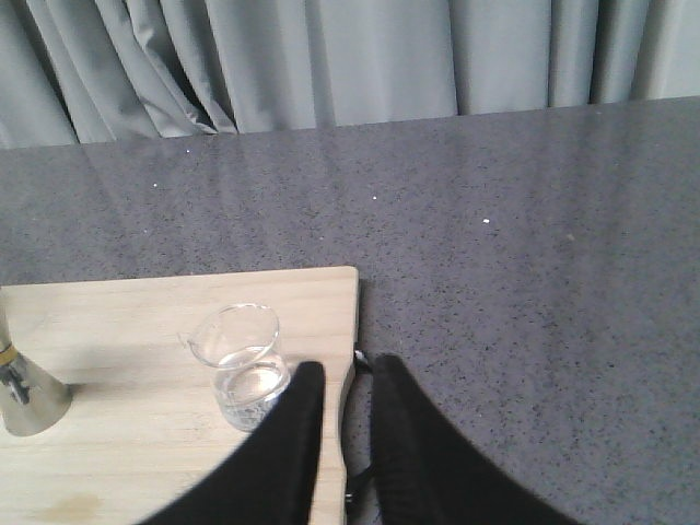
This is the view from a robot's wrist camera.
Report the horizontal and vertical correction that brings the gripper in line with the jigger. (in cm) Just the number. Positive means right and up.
[-19.3, -13.1]
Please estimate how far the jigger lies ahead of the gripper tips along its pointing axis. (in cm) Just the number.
18.2
